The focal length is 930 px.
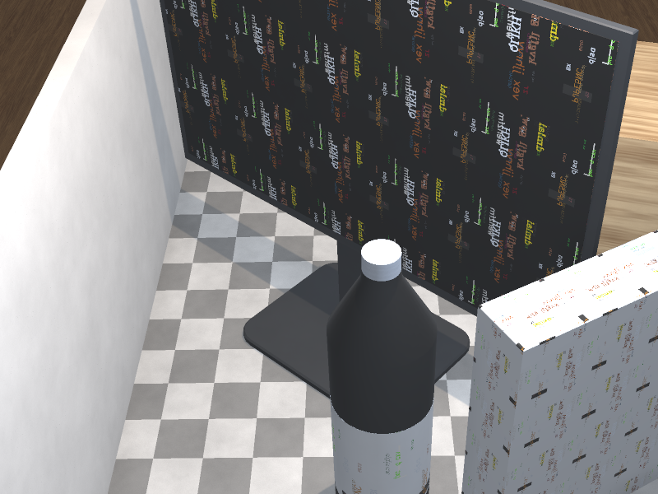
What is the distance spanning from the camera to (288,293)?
110.4cm

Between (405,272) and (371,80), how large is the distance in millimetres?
206

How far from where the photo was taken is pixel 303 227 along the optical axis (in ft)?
3.990

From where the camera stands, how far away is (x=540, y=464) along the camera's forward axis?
0.759 m

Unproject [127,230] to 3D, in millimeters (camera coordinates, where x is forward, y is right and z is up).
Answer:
(997, -217, 18)

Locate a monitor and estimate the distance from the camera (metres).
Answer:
(406, 141), 0.822 metres

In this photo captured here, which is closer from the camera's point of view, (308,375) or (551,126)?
(551,126)

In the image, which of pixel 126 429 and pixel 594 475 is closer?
pixel 594 475

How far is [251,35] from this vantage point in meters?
0.899

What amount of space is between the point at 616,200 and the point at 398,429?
0.339m

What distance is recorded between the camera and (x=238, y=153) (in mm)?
1020

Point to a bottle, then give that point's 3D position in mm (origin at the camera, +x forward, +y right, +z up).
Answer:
(382, 379), at (712, 41, -102)

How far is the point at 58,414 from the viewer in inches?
30.15

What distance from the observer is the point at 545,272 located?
0.784m

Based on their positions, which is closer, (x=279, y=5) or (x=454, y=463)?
(x=279, y=5)

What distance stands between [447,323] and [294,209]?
0.222 meters

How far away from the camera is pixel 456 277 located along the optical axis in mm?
868

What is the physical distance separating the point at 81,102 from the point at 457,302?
0.397 metres

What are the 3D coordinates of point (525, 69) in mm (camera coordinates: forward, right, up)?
(693, 147, 132)
